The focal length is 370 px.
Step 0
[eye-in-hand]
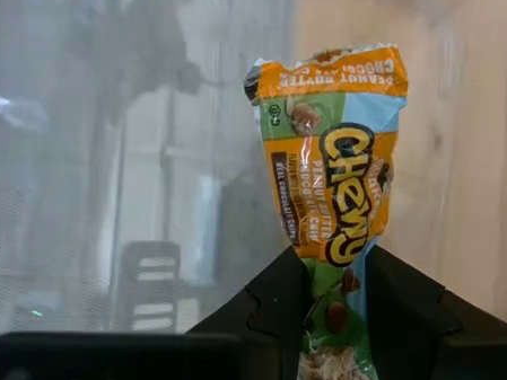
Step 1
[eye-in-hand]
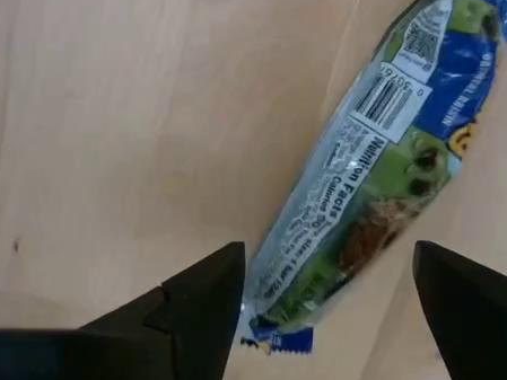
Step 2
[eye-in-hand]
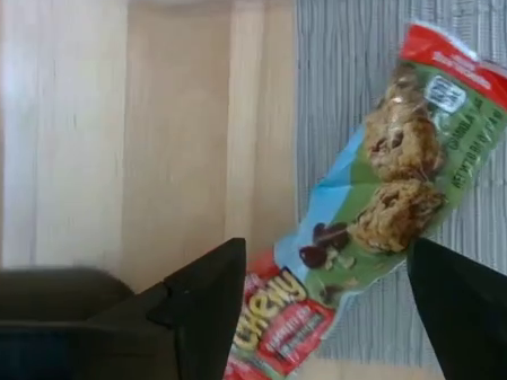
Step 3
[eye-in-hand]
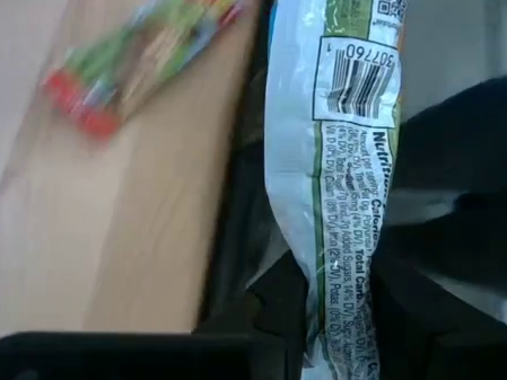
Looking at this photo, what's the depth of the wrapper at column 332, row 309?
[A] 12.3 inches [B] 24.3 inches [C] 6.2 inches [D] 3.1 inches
D

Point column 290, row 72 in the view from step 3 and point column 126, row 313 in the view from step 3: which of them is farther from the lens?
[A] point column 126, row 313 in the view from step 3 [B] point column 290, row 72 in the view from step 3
A

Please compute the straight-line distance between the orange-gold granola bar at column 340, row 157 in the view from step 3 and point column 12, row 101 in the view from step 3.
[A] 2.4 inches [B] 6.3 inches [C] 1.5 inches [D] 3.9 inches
B

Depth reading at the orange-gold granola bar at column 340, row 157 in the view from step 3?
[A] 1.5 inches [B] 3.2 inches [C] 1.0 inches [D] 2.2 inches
B

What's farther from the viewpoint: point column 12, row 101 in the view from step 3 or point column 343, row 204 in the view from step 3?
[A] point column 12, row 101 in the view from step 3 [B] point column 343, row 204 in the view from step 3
A

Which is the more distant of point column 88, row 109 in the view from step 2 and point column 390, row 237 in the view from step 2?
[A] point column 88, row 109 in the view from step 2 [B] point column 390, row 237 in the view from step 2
A

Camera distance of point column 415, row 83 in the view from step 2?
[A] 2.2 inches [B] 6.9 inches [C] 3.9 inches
C

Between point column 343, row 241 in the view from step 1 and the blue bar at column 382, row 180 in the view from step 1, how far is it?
0.8 inches

